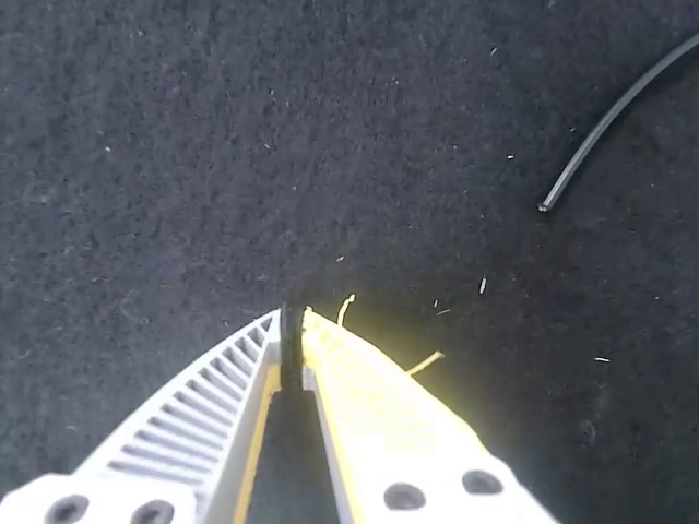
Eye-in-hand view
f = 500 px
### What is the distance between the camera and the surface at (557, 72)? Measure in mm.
Depth: 139 mm.

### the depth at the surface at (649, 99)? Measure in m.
0.139 m from the camera.

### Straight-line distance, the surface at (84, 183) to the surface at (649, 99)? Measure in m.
Just about 0.157 m.

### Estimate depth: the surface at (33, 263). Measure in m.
Its depth is about 0.132 m.

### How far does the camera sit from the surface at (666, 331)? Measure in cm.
The depth is 13.5 cm.

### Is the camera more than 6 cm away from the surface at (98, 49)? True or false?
true

